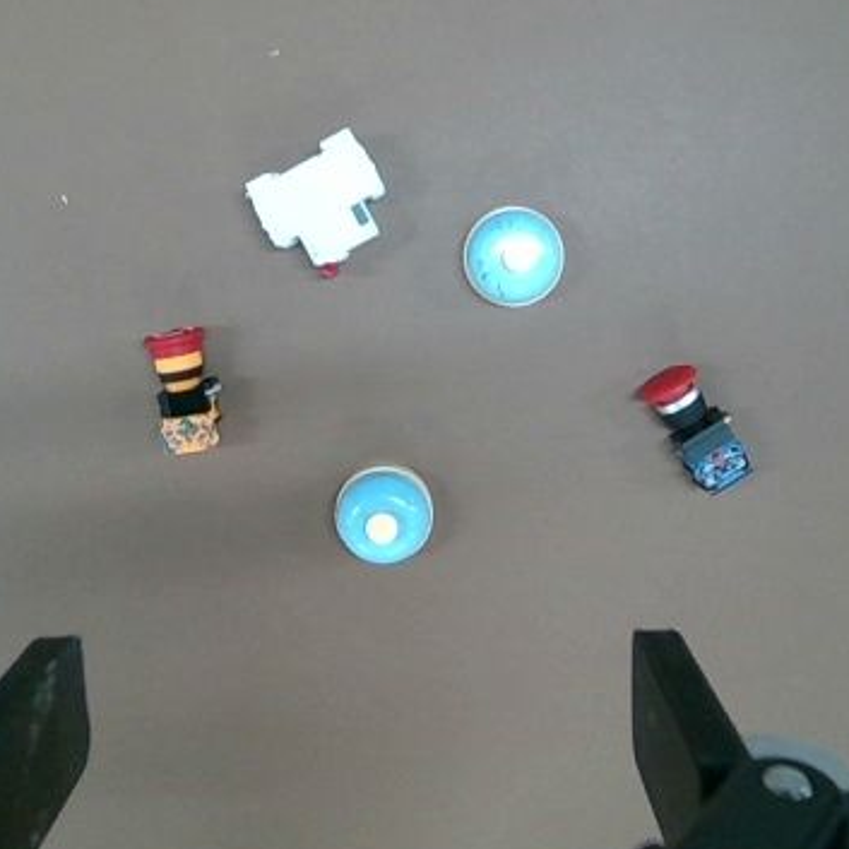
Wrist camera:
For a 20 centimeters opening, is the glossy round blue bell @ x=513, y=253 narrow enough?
Yes.

